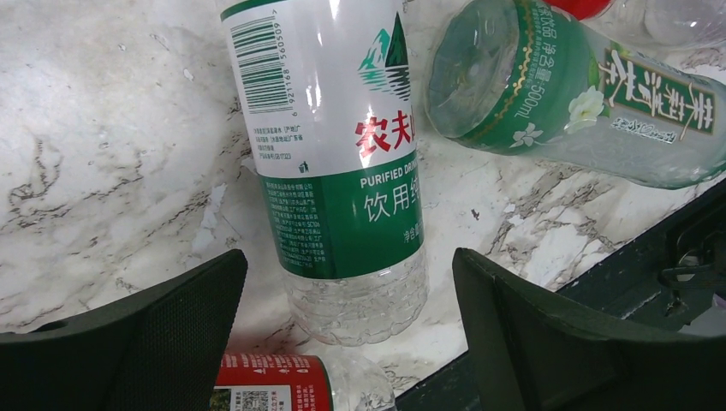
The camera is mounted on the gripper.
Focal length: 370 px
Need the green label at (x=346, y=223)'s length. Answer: ~0.056 metres.
